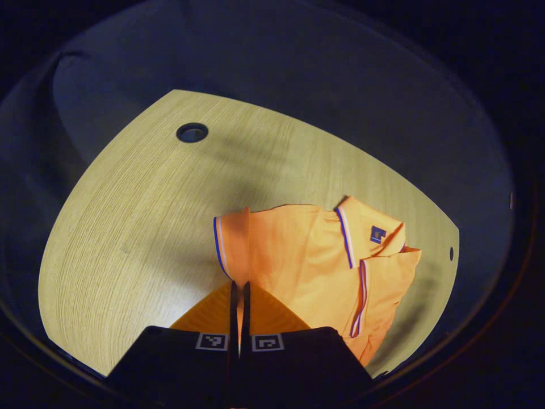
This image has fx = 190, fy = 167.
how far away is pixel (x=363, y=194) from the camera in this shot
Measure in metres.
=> 0.324
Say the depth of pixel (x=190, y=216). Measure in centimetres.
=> 21.8
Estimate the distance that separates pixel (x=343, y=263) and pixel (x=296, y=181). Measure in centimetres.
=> 16.2
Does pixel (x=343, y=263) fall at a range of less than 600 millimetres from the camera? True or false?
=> True.
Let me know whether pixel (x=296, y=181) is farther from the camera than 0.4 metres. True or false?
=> False.
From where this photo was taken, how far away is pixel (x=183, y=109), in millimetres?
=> 289
